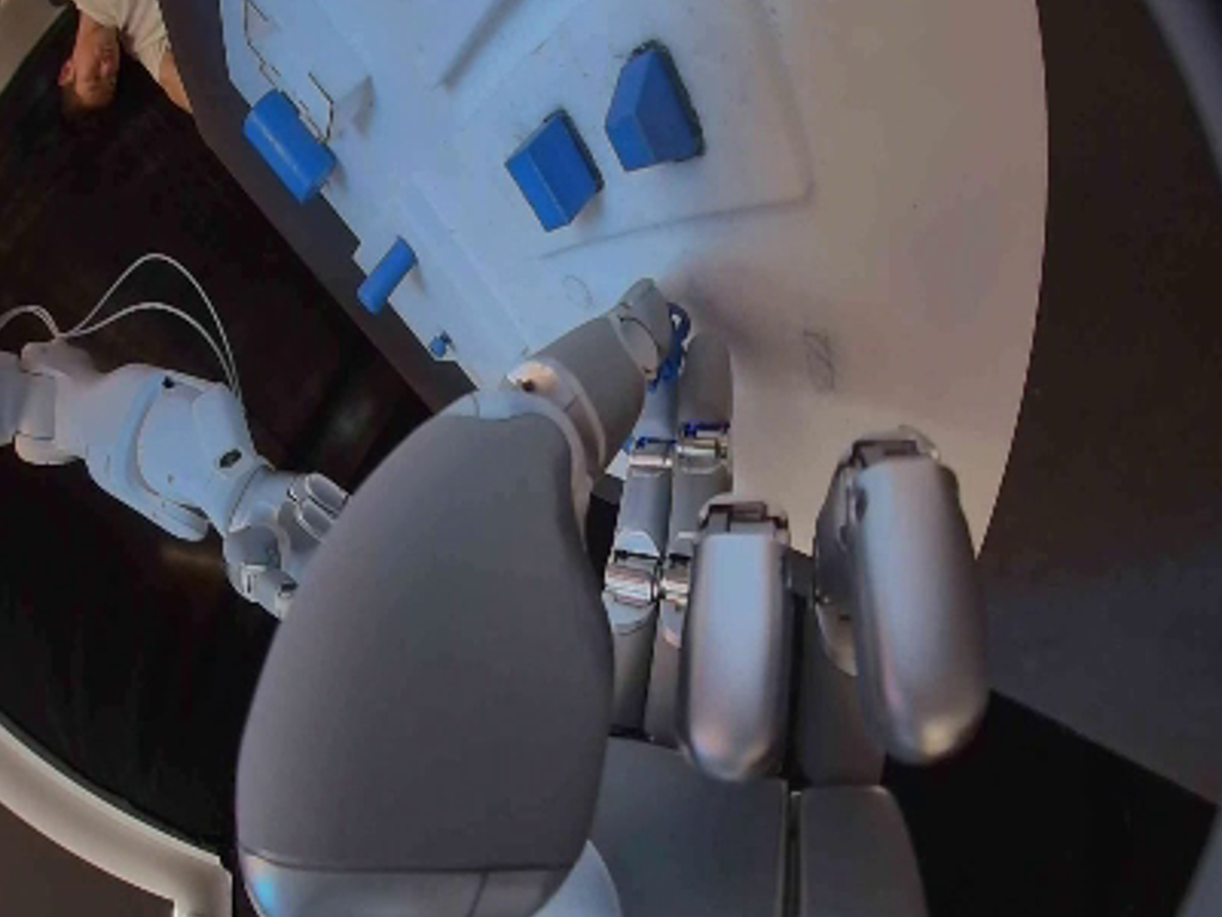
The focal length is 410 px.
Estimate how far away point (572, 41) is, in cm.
7.8
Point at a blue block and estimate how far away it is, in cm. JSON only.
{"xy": [551, 169], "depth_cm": 9.8}
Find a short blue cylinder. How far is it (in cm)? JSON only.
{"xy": [383, 279], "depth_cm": 20.5}
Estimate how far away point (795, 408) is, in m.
0.131
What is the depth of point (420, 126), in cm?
14.0
